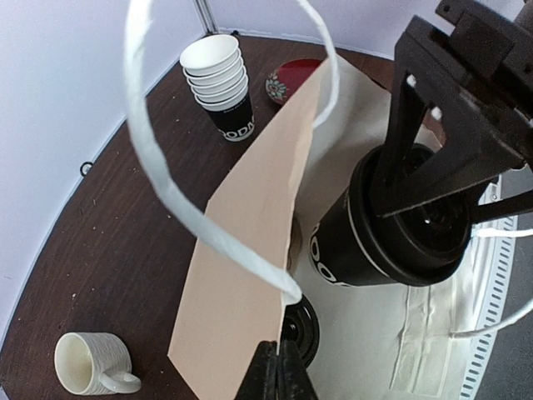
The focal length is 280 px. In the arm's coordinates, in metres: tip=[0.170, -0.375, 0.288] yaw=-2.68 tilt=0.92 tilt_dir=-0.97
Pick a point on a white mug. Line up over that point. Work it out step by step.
White mug: at (93, 362)
Going straight down, the gripper lands at: (312, 346)
Gap right in the image ~ -0.279 m
Gap up in the image ~ -0.049 m
Image right, in the arm's axes = (cos(yaw), sin(yaw)) = (cos(-2.68), sin(-2.68)) = (-0.895, -0.445)
Image up, in the arm's axes = (-sin(yaw), cos(yaw)) = (0.445, -0.895)
Move = gap right * image right + gap up * image up = -0.279 * (-0.895, -0.445) + (-0.049) * (0.445, -0.895) = (0.228, 0.168) m
Goal = tip + move = (0.170, -0.375) + (0.228, 0.168) = (0.398, -0.207) m
Length of the move = sqrt(0.228**2 + 0.168**2) = 0.283 m
Lined up before moving (within 0.02 m)? 0.283 >= 0.02, so no
